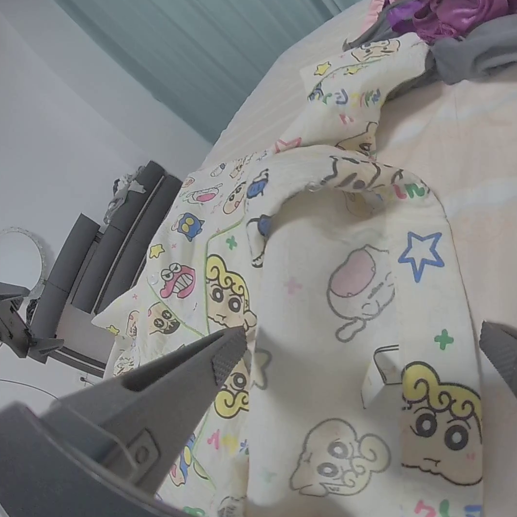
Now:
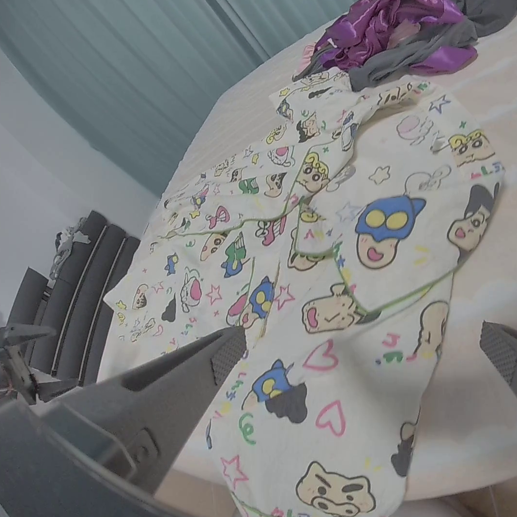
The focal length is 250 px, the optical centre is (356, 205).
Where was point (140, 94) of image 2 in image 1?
[202, 47]
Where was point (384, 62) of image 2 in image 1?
[514, 38]
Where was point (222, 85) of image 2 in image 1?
[288, 41]
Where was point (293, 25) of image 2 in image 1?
out of view
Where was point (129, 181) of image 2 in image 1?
[191, 133]
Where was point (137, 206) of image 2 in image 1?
[195, 159]
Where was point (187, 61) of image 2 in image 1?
[250, 13]
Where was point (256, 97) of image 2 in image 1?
[308, 63]
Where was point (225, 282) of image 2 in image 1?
hidden
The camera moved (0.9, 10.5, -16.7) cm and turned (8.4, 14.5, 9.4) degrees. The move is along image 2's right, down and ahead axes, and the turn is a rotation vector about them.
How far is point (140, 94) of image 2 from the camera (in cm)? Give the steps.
Match in image 1: (202, 47)
Lens distortion: too large to triangulate
Depth by eye ≈ 133.0 cm
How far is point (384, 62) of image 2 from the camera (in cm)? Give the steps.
Match in image 1: (514, 38)
Lens distortion: too large to triangulate
Depth by eye ≈ 32.8 cm
